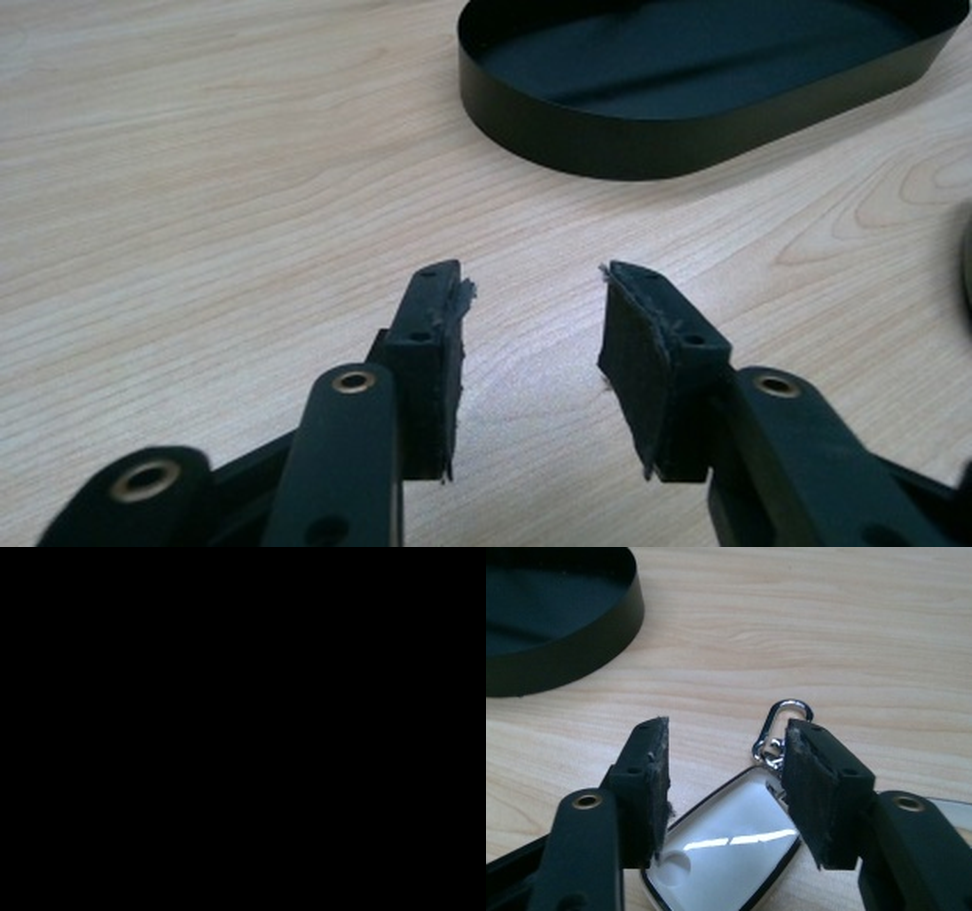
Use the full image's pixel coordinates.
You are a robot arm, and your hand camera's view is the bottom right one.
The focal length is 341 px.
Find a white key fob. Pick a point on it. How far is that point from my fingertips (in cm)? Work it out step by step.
Where the fingertips would meet: pixel (726, 753), depth ≈ 11.2 cm
White key fob: pixel (729, 852), depth ≈ 12.5 cm
Ahead = object depth - fingertip depth = 12.5 - 11.2 = 1.3 cm
Right of the fingertips ≈ 0.2 cm
Down from the fingertips ≈ 3.7 cm
Total distance = √(ahead² + right² + down²) = √(1.3² + 0.2² + 3.7²) = 3.9 cm
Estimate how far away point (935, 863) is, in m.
0.053
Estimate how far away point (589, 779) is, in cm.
16.0
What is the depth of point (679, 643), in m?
0.220
